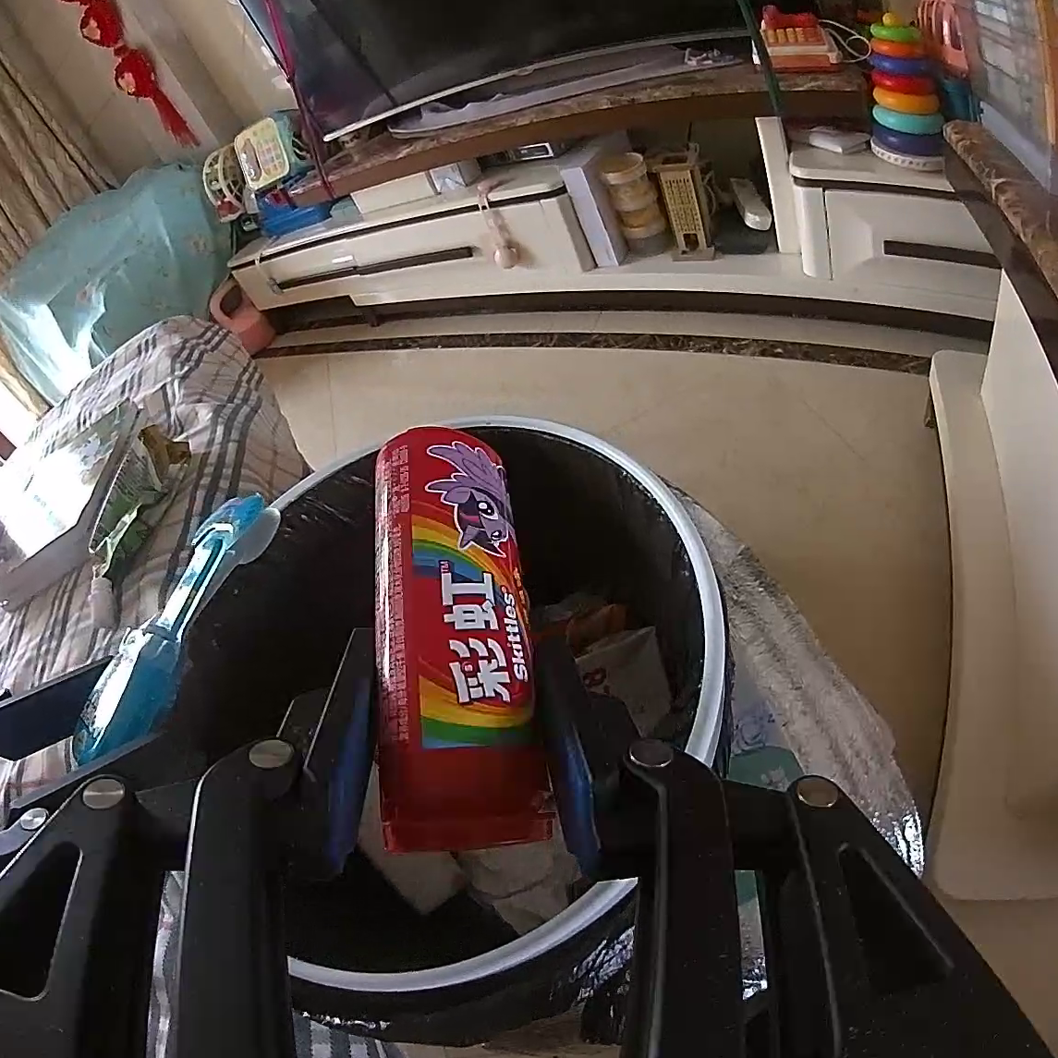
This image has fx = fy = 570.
object width the red candy tube @ [452, 633] - 3 cm
